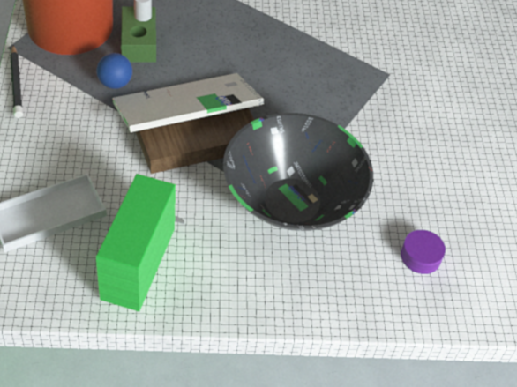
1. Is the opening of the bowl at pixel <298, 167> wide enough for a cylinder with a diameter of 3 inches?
Yes.
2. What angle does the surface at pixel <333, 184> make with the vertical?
Approximately 44°.
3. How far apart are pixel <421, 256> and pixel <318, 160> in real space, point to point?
Approximately 6 inches.
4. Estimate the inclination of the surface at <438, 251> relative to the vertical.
Approximately 90°.
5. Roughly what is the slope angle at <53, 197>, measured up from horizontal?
Approximately 1°.
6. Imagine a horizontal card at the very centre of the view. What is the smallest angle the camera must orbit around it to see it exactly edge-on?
Approximately 52°.
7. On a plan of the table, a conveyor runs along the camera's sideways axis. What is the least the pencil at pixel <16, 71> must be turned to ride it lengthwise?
Approximately 77°.
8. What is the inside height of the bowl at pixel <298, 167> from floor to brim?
Approximately 2 inches.
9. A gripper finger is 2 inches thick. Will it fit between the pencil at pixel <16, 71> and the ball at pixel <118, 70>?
Yes.
